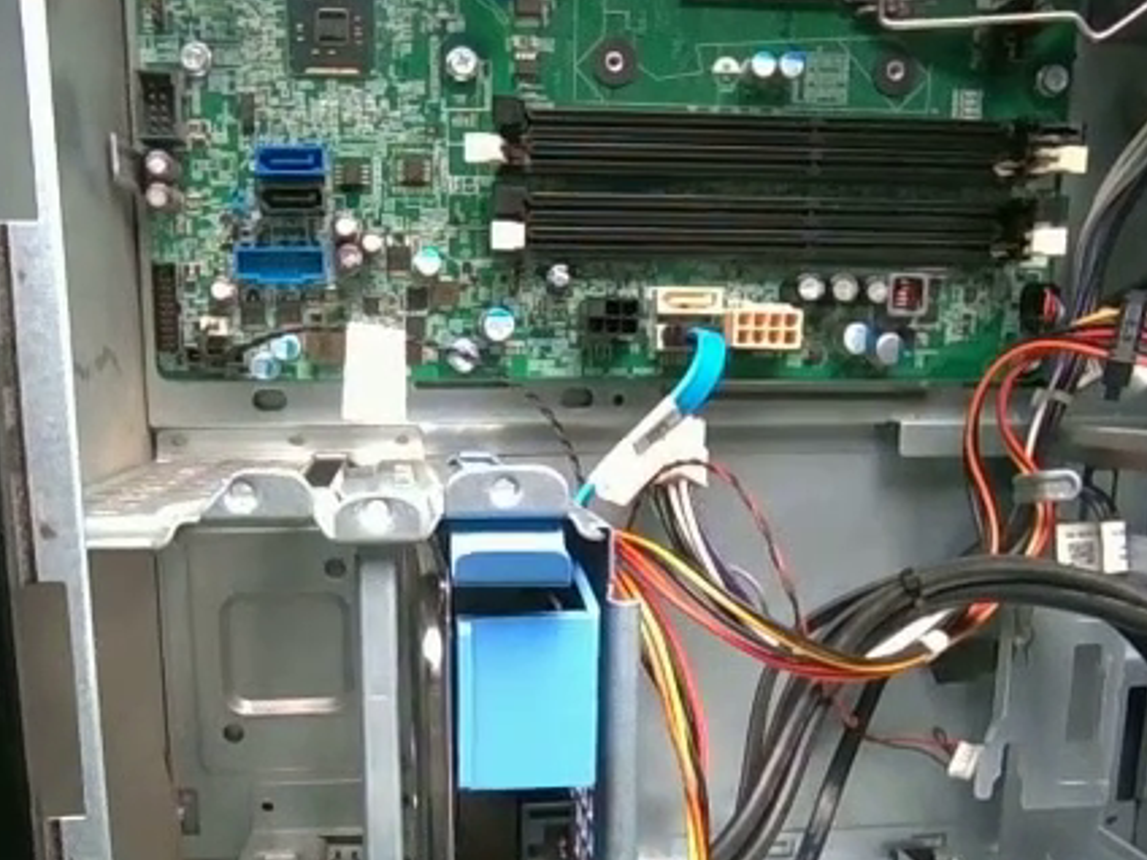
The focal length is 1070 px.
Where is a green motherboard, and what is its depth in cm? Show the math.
Location: (363, 44)
Endpoints: (147, 152), (988, 152)
Apparent size = 988 - 147 = 841 px
Real size ~ 21.6 cm
Depth = focal length * real size / apparent size = 1070 * 21.6 / 841 = 27.5 cm
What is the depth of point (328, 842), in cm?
31.5
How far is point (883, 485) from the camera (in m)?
0.315
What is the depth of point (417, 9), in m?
0.266
